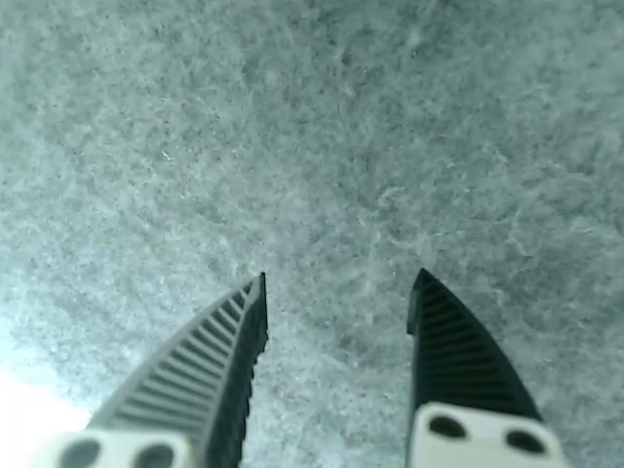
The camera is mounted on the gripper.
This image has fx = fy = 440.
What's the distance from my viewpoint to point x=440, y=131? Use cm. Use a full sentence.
The camera sees point x=440, y=131 at a depth of 15.9 cm.
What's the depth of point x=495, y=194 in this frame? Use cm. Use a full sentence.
Point x=495, y=194 lies at roughly 16.6 cm from the camera.
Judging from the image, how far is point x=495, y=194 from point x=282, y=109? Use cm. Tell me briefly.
Straight-line distance, point x=495, y=194 to point x=282, y=109: 8.5 cm.
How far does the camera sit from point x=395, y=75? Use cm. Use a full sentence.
From the viewpoint of this photo, point x=395, y=75 is 15.3 cm away.
